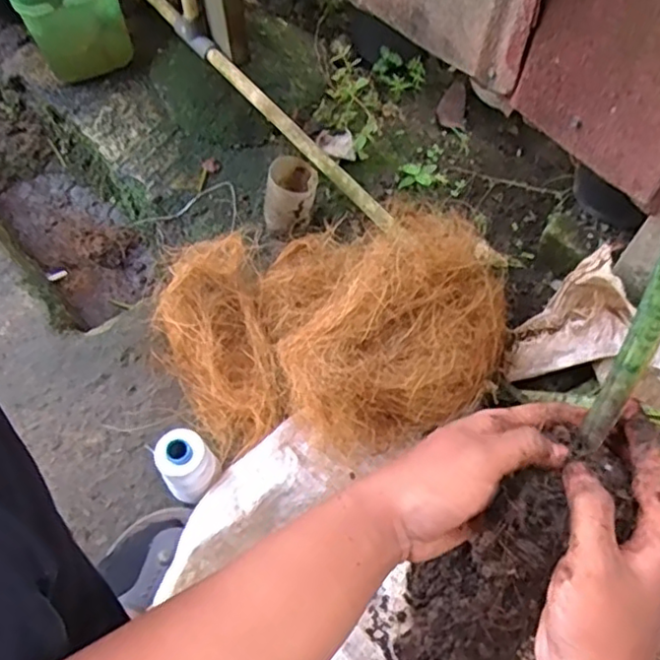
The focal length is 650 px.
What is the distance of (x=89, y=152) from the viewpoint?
1.014 meters

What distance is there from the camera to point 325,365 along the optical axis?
64.8cm

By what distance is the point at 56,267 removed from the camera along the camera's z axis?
1013mm

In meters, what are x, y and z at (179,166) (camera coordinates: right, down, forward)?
(-0.217, -0.236, 0.932)

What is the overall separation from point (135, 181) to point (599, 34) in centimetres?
63.7

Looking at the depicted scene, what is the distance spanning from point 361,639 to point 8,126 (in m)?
0.971

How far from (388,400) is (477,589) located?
0.665ft

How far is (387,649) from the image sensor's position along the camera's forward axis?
64.6cm

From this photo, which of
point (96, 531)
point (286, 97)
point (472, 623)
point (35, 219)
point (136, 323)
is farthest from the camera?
point (35, 219)

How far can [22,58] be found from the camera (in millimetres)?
1030

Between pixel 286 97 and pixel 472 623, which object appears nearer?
pixel 472 623

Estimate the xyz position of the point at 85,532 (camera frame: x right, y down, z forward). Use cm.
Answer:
(-26.5, 21.9, 69.8)

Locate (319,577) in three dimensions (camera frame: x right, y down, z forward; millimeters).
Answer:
(-6, 134, 350)

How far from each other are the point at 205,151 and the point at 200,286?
28.8 cm

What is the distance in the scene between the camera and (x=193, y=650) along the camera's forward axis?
314 mm

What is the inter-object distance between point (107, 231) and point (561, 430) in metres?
0.836

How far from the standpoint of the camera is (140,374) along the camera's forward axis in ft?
2.550

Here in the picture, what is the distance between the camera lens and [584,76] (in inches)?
23.24

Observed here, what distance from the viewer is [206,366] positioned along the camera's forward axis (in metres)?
0.723

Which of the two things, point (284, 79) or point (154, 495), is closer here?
point (154, 495)

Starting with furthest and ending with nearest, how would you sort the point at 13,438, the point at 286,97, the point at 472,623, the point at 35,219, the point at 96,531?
the point at 35,219, the point at 286,97, the point at 96,531, the point at 472,623, the point at 13,438

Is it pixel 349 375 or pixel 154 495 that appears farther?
pixel 154 495

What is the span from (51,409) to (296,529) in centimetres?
49.7
